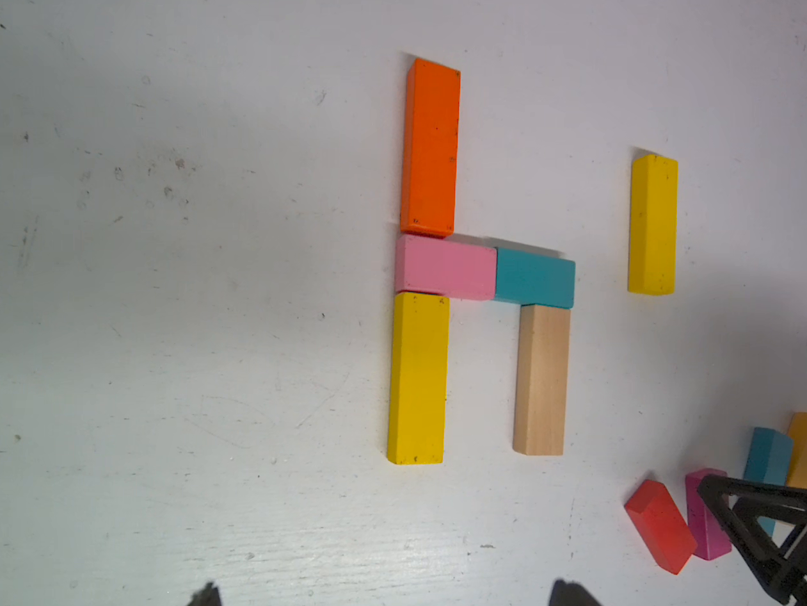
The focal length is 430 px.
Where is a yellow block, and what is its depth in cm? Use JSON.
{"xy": [421, 311], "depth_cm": 23.8}
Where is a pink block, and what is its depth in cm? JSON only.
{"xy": [442, 268], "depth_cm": 24.2}
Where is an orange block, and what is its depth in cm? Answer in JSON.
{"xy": [433, 84], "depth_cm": 24.1}
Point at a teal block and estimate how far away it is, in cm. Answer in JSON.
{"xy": [536, 278], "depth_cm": 26.4}
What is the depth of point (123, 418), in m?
0.203
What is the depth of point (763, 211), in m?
0.359
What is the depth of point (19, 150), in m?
0.188
